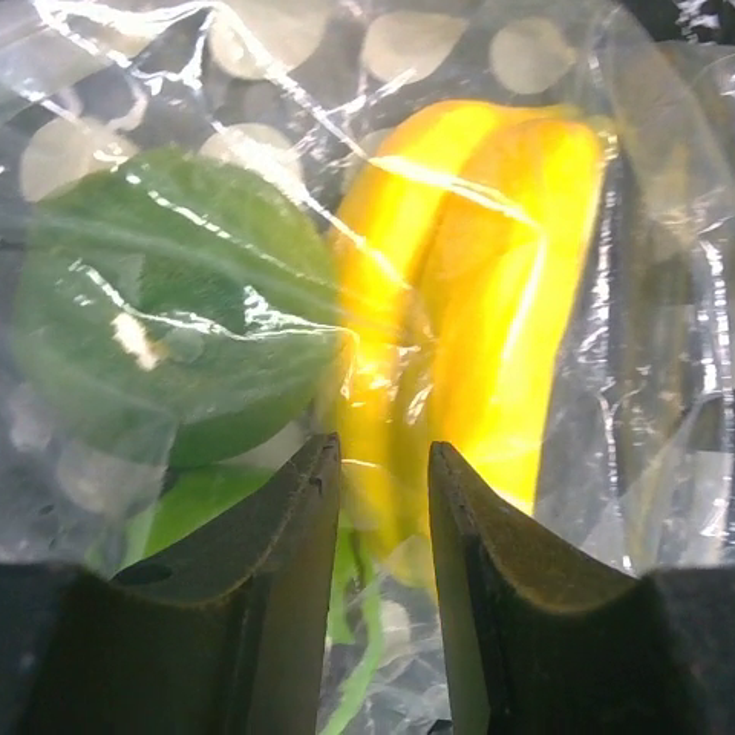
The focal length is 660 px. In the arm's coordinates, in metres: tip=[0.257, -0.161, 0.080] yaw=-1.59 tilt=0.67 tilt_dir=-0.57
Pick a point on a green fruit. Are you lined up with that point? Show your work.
Green fruit: pixel (175, 297)
Going straight down, the gripper lands at: (369, 441)
Error right in the picture ≈ -0.039 m
Error up in the picture ≈ 0.033 m
Picture right, in the arm's axes = (cos(yaw), sin(yaw)) = (cos(-1.59), sin(-1.59)) = (-0.019, -1.000)
Picture up, in the arm's axes = (-sin(yaw), cos(yaw)) = (1.000, -0.019)
Move = error right × picture right + error up × picture up = -0.039 × (-0.019, -1.000) + 0.033 × (1.000, -0.019) = (0.034, 0.038) m
Target = tip + move = (0.257, -0.161) + (0.034, 0.038) = (0.291, -0.123) m
Distance to move = √(0.034² + 0.038²) = 0.051 m
Lined up (within 0.02 m)? 0.051 ≥ 0.02, so no
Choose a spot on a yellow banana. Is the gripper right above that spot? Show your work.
Yellow banana: pixel (382, 233)
Going straight down, the gripper lands at: (369, 441)
Error right in the picture ≈ 0.008 m
Error up in the picture ≈ 0.046 m
Picture right, in the arm's axes = (cos(yaw), sin(yaw)) = (cos(-1.59), sin(-1.59)) = (-0.019, -1.000)
Picture up, in the arm's axes = (-sin(yaw), cos(yaw)) = (1.000, -0.019)
Move = error right × picture right + error up × picture up = 0.008 × (-0.019, -1.000) + 0.046 × (1.000, -0.019) = (0.046, -0.009) m
Target = tip + move = (0.257, -0.161) + (0.046, -0.009) = (0.303, -0.170) m
Distance to move = √(0.046² + (-0.009)²) = 0.047 m
Lined up (within 0.02 m)? 0.047 ≥ 0.02, so no
